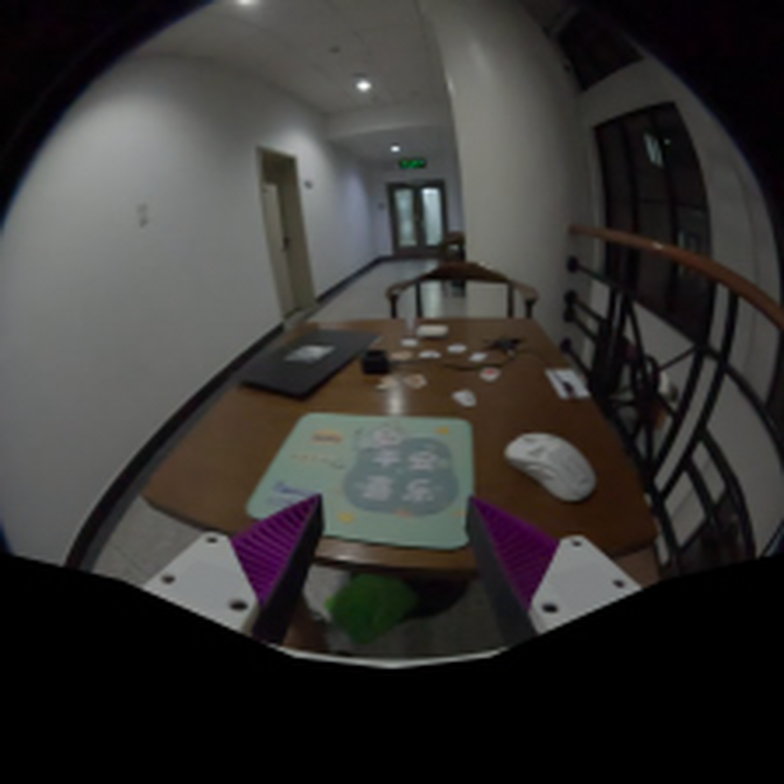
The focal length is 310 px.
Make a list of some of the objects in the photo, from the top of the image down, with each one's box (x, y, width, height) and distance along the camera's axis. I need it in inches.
- wooden chair: [385, 259, 154, 59], 54.5 in
- black laptop: [242, 329, 136, 70], 24.4 in
- small black box: [360, 350, 32, 24], 23.0 in
- white card: [546, 371, 42, 28], 19.2 in
- white card: [452, 388, 24, 18], 19.7 in
- green mouse pad: [245, 413, 227, 137], 13.9 in
- white computer mouse: [504, 434, 91, 66], 12.0 in
- green fuzzy object: [326, 574, 90, 70], 31.0 in

